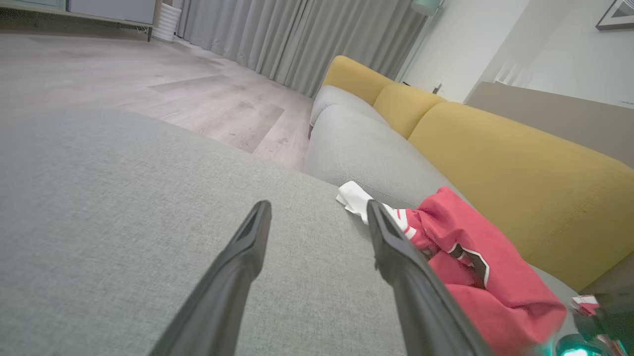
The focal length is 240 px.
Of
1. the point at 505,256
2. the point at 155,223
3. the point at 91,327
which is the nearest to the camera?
the point at 91,327

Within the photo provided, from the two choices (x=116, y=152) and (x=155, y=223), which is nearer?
(x=155, y=223)

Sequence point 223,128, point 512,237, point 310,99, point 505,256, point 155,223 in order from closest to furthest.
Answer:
point 155,223, point 505,256, point 512,237, point 223,128, point 310,99

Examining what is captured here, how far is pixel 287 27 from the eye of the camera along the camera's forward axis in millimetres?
3060

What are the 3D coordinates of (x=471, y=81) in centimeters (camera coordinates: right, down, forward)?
(110.7, -78.3, 171.6)

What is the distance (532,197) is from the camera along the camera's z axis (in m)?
0.71

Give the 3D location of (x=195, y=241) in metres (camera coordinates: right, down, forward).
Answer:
(-0.101, 0.043, 0.200)

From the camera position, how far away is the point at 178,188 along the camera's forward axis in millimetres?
243

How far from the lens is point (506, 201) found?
0.78 metres

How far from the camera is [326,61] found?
3.27 metres

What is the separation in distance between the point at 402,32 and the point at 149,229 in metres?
3.81

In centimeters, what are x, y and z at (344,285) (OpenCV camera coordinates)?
(2.5, 8.8, 22.3)

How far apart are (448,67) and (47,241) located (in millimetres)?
2612

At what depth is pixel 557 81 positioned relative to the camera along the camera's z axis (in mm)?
1374

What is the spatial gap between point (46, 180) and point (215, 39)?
3688 millimetres

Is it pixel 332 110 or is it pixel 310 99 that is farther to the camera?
pixel 310 99

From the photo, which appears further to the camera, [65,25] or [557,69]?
[65,25]

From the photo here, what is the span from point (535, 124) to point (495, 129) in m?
0.38

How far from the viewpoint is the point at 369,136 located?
0.97 metres

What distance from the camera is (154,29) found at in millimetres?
2350

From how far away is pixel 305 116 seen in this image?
2365 millimetres

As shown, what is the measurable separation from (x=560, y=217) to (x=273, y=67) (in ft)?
11.22

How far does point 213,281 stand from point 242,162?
0.30 m
